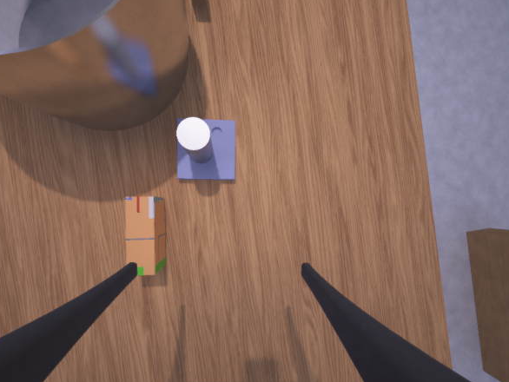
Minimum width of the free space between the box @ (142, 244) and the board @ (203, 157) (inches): 1.1
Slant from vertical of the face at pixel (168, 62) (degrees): 3
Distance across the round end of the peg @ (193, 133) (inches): 1.2
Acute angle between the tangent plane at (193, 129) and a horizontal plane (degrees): 0
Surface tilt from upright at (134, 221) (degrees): 90
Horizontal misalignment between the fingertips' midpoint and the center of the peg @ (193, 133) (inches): 4.4
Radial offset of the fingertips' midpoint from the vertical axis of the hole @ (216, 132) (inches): 5.2
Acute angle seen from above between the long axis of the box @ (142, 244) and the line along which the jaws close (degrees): 88
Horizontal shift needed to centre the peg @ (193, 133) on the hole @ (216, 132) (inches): 1.2
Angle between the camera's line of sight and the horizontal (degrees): 80
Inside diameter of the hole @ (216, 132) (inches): 0.5
